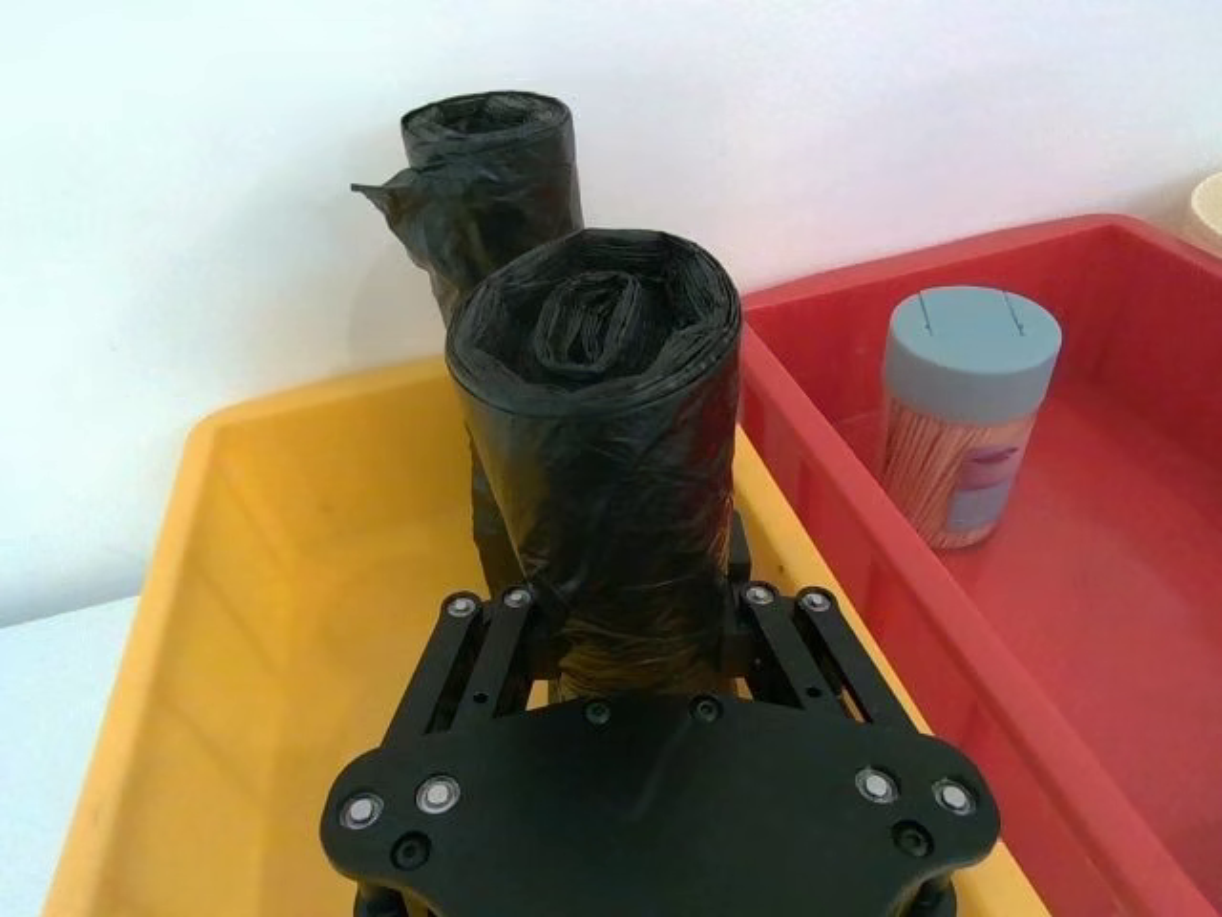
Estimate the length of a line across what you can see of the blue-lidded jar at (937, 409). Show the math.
Actual size ≈ 4.5 cm
Endpoints: (886, 394), (1029, 437)
Size in the image = sqrt((1029 - 886)^2 + (437 - 394)^2) = 149 px
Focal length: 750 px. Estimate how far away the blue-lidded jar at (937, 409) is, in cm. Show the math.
Depth = focal length * actual size / size in the image = 750 * 4.5 / 149 = 22.7 cm
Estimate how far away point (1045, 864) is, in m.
0.150
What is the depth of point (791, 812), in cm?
9.8
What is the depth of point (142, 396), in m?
0.263
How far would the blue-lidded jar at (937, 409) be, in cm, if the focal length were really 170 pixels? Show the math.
Depth = focal length * actual size / size in the image = 170 * 4.5 / 149 = 5.1 cm
